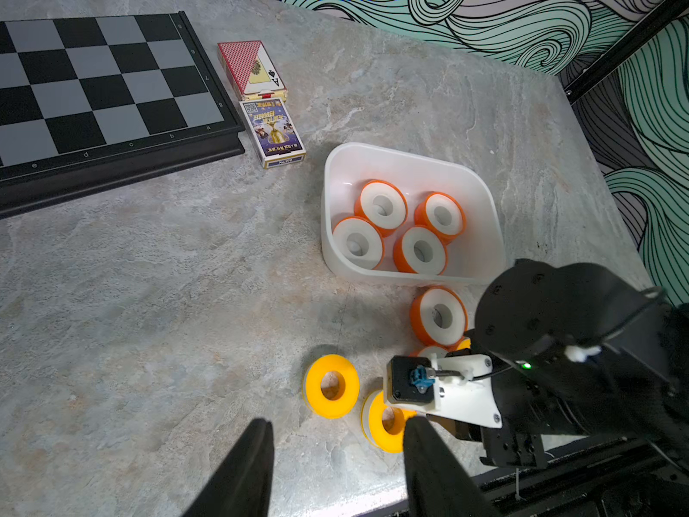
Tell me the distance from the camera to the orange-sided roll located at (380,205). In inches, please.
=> 16.4
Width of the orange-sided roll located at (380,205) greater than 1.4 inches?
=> yes
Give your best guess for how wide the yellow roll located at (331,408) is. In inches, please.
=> 2.4
